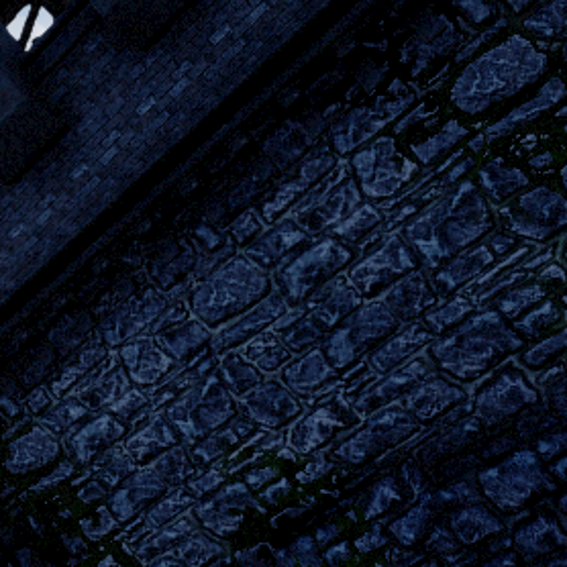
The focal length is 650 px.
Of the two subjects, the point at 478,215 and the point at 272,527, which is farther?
the point at 272,527

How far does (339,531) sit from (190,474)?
261 centimetres

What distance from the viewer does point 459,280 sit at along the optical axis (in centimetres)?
993

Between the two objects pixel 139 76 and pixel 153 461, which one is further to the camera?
pixel 153 461

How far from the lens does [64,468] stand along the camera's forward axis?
11811 mm

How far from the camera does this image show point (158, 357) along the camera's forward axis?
431 inches

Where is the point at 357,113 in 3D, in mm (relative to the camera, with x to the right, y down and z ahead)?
(1032, -2489, 9407)

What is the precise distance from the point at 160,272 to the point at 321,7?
15.6 ft

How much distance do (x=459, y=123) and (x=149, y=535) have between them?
8.74 metres

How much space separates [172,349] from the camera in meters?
10.9

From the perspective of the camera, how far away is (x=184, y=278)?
10.5 metres

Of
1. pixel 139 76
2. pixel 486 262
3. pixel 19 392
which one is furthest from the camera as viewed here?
pixel 19 392

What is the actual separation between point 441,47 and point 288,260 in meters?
3.74

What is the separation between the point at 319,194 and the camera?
981 cm

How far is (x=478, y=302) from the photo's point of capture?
9993 mm

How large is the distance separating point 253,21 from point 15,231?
499 cm

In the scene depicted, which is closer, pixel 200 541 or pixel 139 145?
pixel 139 145

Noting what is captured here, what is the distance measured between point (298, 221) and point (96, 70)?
3.77 meters

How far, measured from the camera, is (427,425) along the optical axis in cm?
1065

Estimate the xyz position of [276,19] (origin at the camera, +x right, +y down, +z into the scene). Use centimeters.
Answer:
(-13, -363, 868)

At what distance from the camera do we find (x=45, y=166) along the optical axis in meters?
9.70

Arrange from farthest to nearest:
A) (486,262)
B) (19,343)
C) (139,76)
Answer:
1. (19,343)
2. (486,262)
3. (139,76)

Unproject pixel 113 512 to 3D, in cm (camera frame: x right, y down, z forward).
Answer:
(-314, 410, 1193)
